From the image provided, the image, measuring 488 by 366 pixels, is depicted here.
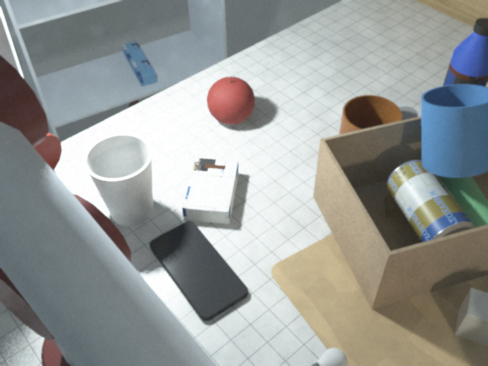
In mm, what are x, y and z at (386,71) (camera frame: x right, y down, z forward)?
(273, -214, 1033)

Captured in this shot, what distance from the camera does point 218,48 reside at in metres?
1.663

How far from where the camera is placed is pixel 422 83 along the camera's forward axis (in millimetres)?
1005

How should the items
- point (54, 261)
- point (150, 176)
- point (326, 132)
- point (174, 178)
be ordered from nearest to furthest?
point (54, 261) → point (150, 176) → point (174, 178) → point (326, 132)

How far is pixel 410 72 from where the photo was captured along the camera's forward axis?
1.028m

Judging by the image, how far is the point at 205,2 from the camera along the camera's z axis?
1617 millimetres

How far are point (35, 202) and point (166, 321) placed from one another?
0.124 metres

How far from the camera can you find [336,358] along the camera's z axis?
2.015ft

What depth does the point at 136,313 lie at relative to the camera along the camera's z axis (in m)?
0.356

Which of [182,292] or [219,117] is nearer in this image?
[182,292]

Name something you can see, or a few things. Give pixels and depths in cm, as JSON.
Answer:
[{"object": "box", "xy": [210, 191], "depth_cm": 79.4}, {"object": "phone", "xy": [198, 271], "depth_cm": 72.4}]

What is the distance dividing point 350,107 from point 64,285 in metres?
0.605

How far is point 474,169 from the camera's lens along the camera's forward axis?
681 millimetres

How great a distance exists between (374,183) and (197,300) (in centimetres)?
33.2

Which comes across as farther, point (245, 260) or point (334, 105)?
point (334, 105)

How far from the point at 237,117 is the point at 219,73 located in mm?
177

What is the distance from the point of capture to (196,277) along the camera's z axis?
717mm

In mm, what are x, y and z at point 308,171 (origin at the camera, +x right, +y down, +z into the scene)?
(102, -18, 856)
